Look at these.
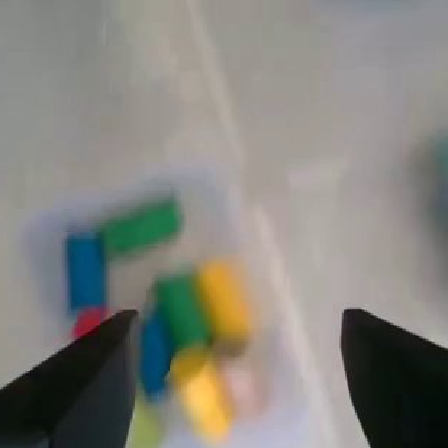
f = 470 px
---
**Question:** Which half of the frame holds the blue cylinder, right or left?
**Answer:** left

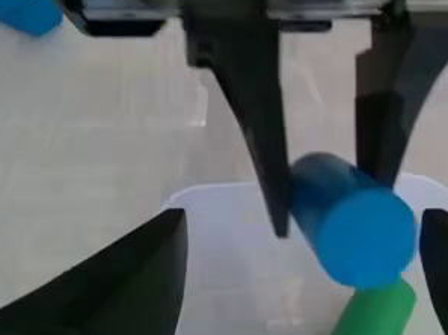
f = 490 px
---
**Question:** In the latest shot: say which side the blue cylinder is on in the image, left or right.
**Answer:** right

